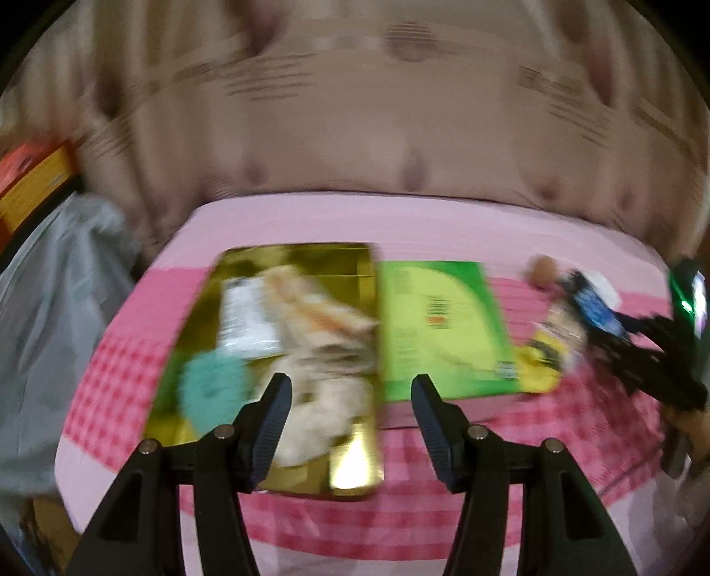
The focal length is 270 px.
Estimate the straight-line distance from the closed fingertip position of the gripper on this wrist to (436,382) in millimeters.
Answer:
62

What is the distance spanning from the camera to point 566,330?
236 mm

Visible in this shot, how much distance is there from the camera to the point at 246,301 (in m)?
0.261

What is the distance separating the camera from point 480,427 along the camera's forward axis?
0.075m

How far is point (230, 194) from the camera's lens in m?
0.502

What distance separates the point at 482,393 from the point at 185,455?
0.162m

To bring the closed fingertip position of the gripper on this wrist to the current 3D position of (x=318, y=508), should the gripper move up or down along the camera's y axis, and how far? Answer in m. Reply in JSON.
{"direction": "down", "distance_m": 0.115}

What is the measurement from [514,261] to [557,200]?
0.247 m

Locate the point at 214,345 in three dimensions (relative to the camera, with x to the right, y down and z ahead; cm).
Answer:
(-12.6, 3.9, 22.9)

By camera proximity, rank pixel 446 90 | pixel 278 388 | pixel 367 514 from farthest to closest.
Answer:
pixel 446 90, pixel 367 514, pixel 278 388

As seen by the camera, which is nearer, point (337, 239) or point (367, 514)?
point (367, 514)

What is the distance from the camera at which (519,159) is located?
14.29 inches

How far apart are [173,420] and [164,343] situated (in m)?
0.115

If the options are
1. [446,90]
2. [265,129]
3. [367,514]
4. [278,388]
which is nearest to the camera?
[278,388]

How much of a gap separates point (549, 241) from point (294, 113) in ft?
1.560

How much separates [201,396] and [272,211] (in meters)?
0.342

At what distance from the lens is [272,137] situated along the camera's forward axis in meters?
0.393

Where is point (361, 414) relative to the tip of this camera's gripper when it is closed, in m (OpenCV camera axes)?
(0.008, 0.042, 0.048)

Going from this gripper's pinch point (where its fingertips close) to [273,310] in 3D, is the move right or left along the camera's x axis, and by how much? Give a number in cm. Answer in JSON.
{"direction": "left", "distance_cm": 6.4}

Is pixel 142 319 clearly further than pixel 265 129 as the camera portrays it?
No

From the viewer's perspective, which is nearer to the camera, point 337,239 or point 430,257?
point 430,257

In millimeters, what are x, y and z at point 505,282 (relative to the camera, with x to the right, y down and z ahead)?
(196, -28, 302)

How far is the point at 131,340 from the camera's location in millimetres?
263

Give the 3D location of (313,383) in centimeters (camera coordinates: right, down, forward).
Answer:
(-2.7, 5.9, 19.7)

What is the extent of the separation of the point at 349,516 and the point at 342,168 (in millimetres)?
476

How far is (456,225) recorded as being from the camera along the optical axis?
1.275ft

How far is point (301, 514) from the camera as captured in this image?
153 mm
